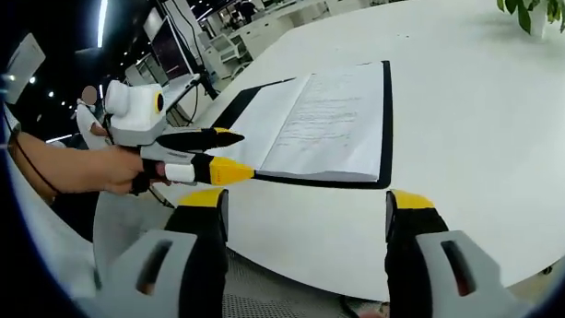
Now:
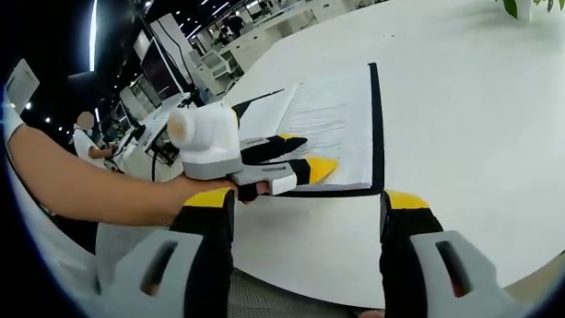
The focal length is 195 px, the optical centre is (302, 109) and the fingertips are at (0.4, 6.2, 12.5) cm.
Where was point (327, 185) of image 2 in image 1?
[333, 176]
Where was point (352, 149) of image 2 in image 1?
[361, 142]
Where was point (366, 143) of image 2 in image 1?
[375, 137]
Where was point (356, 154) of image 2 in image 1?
[364, 147]
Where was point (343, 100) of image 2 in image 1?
[356, 93]
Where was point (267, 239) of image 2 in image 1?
[268, 225]
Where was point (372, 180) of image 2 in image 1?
[379, 174]
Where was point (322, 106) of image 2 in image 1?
[334, 97]
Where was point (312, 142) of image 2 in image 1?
[322, 132]
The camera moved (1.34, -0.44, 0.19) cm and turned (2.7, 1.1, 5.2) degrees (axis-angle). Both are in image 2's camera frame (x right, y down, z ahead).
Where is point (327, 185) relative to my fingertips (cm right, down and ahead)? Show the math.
Same point in image 1: (333, 176)
Lens distortion: too large to triangulate
Depth by eye ≈ 23.2 cm
Right of the camera ≈ 3.2 cm
Down from the camera ≈ 9.7 cm
From the fingertips = (right, down, depth) - fingertips = (3.2, 9.7, 23.2) - (0.4, 6.2, 12.5) = (2.8, 3.5, 10.7) cm
Is that point where the fingertips would close? no
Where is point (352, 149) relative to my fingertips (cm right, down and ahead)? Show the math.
Same point in image 1: (361, 142)
Lens distortion: small
With the camera's turn undone = (361, 142) rotated by (-2.7, -1.1, -5.2) degrees = (361, 146)
Shift in x = 361 - 352 = 9 px, too small to triangulate
Depth by eye ≈ 25.7 cm
Right of the camera ≈ 6.9 cm
Down from the camera ≈ 5.6 cm
From the fingertips = (right, down, depth) - fingertips = (6.9, 5.6, 25.7) - (0.4, 6.2, 12.5) = (6.5, -0.6, 13.2) cm
Is that point where the fingertips would close? no
